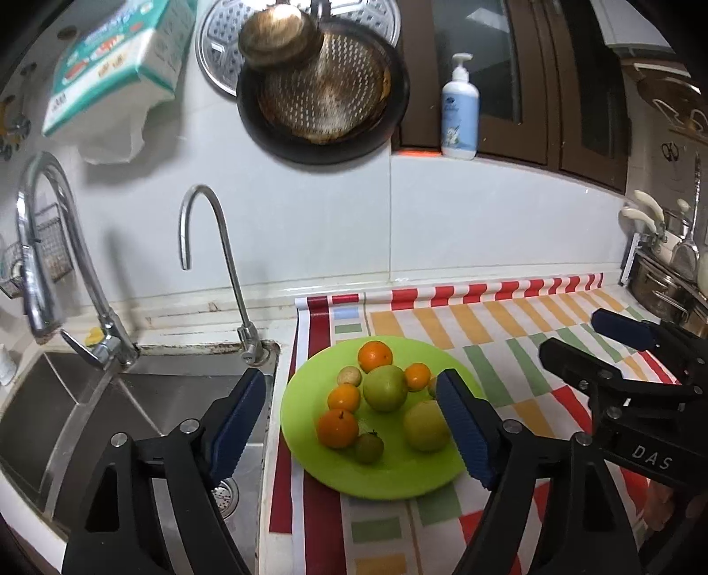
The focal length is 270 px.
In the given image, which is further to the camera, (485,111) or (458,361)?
(485,111)

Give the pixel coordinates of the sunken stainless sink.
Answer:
(110,398)

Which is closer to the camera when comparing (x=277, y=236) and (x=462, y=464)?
(x=462, y=464)

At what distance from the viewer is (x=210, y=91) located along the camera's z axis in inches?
10.23

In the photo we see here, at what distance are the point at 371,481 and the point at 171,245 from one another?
1.447 ft

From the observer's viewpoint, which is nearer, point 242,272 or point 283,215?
point 283,215

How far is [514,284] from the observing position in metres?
0.443

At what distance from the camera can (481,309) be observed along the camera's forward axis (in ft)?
1.440

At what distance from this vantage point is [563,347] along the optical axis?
0.357ft

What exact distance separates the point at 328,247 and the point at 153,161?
32.4 centimetres

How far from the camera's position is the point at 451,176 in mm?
365

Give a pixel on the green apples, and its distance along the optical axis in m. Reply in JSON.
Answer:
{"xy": [384, 389], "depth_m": 0.257}

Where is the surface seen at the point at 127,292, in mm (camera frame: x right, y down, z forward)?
(-443, -17, 405)

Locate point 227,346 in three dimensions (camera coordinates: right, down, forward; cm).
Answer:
(-19.8, 7.3, 40.1)

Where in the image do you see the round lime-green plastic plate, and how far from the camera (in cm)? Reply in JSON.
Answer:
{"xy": [309, 460], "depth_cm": 21.3}

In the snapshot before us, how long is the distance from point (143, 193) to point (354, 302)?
1.321 ft

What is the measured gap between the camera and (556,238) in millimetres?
432

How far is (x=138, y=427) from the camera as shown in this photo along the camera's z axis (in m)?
0.265

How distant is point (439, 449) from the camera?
0.727 feet

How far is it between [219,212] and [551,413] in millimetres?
454
